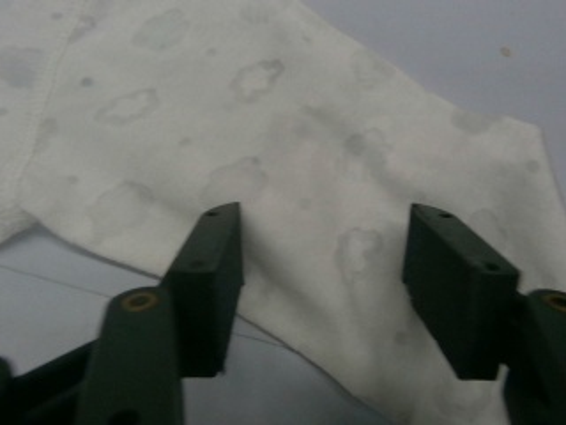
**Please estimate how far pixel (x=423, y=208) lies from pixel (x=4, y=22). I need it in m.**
Looks like 0.153 metres.

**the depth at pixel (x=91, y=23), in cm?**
13.5 centimetres.

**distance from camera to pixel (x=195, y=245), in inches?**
I'd say 3.0 inches.

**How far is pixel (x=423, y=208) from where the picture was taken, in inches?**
I'd say 3.5 inches.

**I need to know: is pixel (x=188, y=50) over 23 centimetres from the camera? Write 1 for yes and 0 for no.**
0

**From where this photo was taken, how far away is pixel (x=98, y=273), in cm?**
Looks like 10.9 centimetres.

